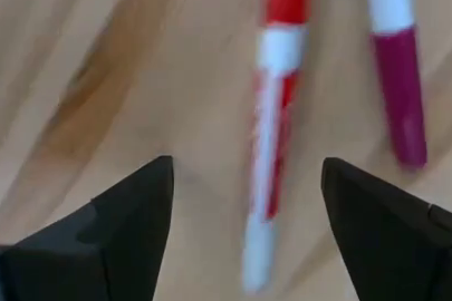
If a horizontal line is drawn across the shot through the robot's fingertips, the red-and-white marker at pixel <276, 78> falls above it.
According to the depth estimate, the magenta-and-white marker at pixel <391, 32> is 10.0cm from the camera.
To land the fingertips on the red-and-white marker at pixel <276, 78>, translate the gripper 0.5cm right, 3.0cm up and 0.3cm forward.
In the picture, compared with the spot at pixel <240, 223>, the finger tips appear higher.
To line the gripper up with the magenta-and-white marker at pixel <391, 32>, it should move 3.7cm right and 4.2cm up.
